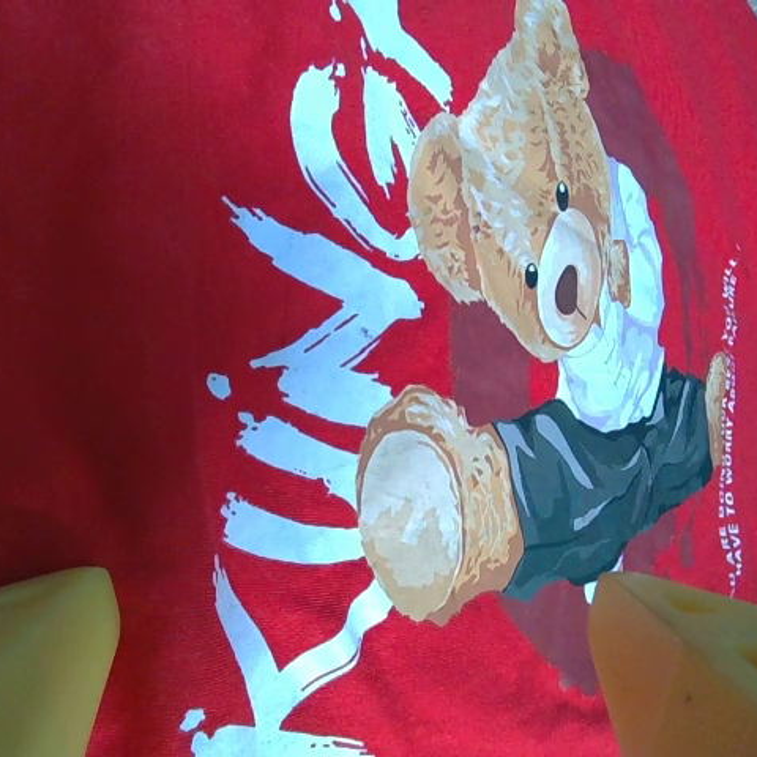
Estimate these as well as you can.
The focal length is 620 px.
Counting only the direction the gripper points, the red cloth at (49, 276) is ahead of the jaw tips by 1 in.
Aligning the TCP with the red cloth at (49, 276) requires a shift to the left.
